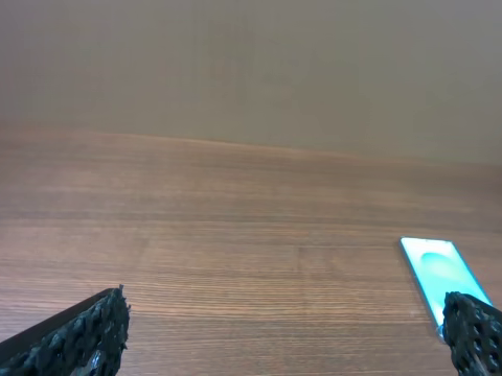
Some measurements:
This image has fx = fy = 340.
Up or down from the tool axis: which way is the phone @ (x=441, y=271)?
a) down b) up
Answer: a
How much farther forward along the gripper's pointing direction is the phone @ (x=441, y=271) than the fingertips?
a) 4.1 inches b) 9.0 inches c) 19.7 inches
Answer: b
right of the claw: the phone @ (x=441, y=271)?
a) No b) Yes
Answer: b
